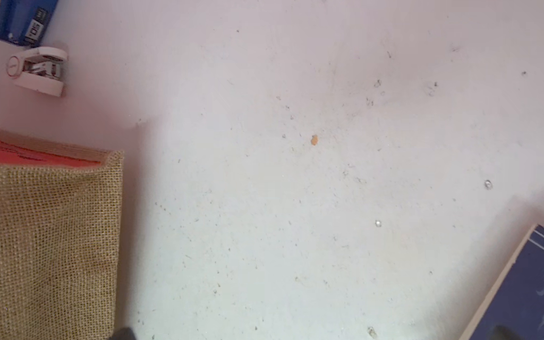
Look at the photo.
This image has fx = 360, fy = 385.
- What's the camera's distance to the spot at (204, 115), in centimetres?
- 33.4 cm
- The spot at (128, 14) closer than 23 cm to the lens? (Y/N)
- N
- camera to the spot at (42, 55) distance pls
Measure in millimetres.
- 407 mm
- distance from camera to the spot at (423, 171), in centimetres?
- 24.5 cm
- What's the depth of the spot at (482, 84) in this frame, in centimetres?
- 22.9 cm
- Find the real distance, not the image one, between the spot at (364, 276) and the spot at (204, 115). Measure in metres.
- 0.190 m
